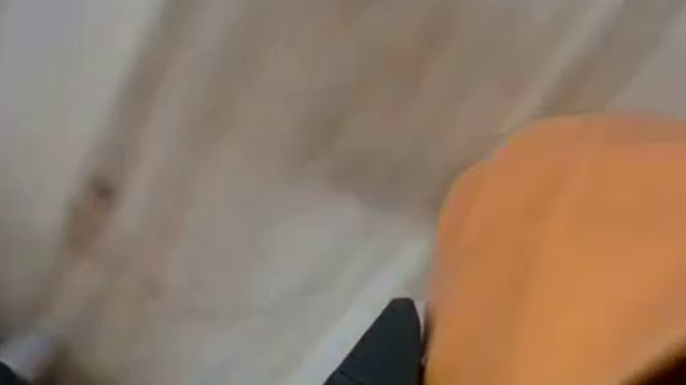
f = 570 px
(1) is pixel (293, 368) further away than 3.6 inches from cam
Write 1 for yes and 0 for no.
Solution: 1
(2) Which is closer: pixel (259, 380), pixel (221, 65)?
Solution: pixel (221, 65)
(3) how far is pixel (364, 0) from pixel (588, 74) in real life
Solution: 2.2 inches
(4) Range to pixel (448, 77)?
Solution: 5.4 inches
